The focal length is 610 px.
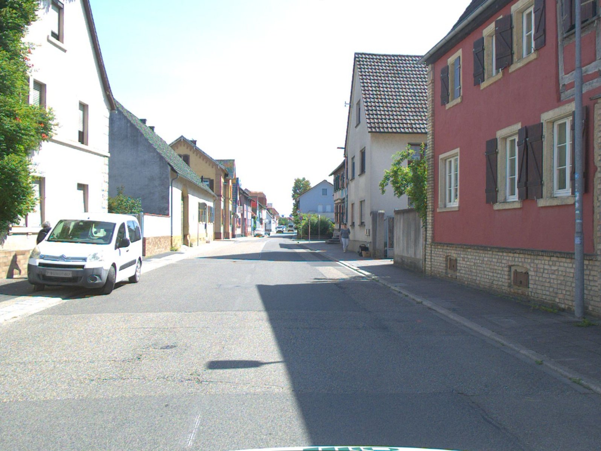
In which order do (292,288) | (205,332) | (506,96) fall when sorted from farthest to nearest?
(292,288) → (506,96) → (205,332)

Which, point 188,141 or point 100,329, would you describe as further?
point 188,141

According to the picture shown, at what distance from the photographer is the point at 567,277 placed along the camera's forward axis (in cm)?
1021

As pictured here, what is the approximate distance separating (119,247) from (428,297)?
7.25m

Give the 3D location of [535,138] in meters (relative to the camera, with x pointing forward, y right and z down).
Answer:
(11.60, 4.55, -1.61)

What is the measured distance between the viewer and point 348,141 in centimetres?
3832

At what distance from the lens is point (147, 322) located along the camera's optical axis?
381 inches

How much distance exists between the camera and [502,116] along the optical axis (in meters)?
13.3

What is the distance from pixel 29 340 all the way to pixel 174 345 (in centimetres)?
203

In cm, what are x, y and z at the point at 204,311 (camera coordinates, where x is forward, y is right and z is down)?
(1092, -171, 147)

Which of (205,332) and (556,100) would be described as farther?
(556,100)

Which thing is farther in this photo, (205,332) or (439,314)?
(439,314)

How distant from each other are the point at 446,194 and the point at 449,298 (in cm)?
570

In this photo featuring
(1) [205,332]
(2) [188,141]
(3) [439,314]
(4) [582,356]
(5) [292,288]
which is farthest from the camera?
(2) [188,141]

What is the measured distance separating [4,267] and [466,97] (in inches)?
499

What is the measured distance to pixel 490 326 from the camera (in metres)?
9.26

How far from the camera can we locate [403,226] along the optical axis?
22.2 meters

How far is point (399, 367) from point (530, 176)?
6.78 metres

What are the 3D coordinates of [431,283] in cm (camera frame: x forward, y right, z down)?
(1575, 343, 145)

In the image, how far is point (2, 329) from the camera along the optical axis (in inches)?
369

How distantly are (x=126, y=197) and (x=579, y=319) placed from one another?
29910mm

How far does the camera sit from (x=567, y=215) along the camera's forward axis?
10.6 meters

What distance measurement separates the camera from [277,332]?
8.68 meters
